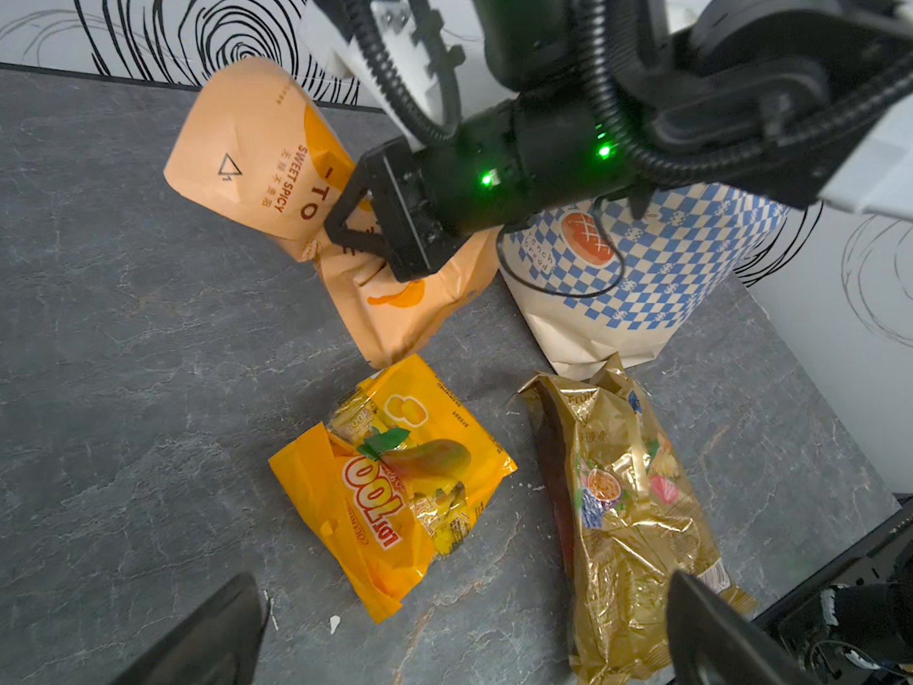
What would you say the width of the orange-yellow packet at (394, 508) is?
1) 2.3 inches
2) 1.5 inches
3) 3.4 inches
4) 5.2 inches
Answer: 4
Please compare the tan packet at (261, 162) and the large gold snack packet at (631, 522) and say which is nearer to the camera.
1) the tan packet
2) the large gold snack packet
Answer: 1
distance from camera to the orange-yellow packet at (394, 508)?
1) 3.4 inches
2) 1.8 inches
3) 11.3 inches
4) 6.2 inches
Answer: 3
